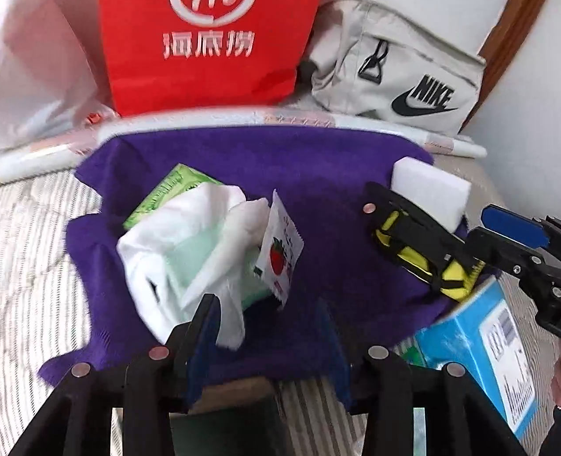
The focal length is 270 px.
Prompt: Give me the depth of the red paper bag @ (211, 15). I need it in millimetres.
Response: Maybe 199 mm.

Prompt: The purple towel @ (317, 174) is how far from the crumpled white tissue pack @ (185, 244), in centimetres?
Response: Around 17.4 cm, point to point.

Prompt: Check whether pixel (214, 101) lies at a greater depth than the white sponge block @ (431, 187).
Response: Yep

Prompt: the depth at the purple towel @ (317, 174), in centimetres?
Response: Its depth is about 27.2 cm.

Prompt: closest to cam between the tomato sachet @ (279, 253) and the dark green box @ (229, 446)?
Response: Pretty sure it's the dark green box.

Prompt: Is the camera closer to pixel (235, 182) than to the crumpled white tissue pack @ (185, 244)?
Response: Nope

